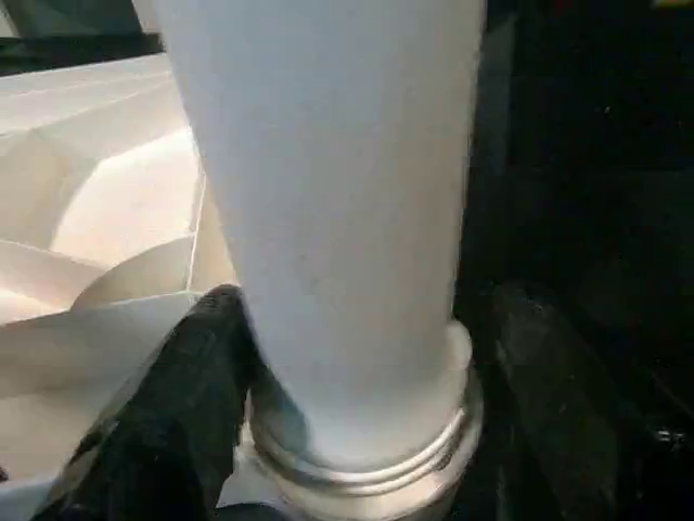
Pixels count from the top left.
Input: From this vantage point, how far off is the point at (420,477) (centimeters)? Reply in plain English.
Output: About 7.9 cm.
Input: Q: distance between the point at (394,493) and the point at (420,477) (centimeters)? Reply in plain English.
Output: They're about 0.6 cm apart.
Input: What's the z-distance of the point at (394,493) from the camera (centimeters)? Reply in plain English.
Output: It's about 7.8 cm away.
